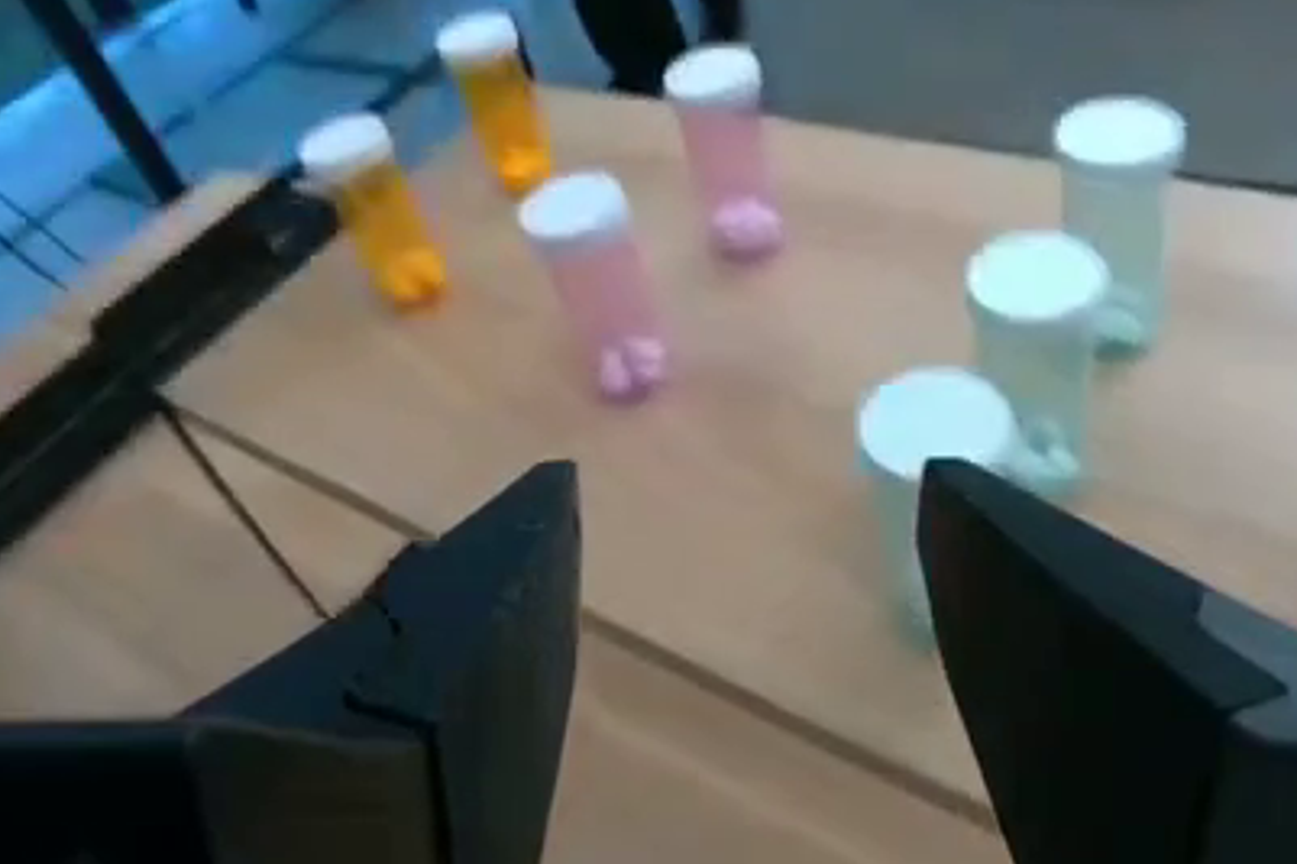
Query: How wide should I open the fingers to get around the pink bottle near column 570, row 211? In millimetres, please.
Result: 23 mm
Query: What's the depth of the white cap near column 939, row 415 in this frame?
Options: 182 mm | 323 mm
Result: 182 mm
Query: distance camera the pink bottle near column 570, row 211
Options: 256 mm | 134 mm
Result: 256 mm
